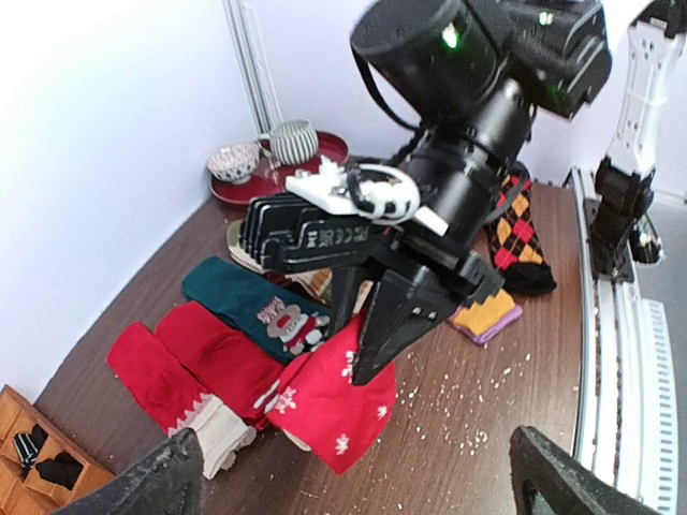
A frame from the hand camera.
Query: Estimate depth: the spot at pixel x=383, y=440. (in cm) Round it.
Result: ~34 centimetres
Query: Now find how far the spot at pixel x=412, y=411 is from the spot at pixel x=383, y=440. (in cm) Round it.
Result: ~4 centimetres
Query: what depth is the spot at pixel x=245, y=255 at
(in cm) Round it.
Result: ~55 centimetres
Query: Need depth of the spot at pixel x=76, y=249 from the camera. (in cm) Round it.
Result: ~48 centimetres
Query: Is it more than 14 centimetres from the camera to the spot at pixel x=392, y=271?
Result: Yes
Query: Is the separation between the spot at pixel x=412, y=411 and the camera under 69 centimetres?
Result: Yes
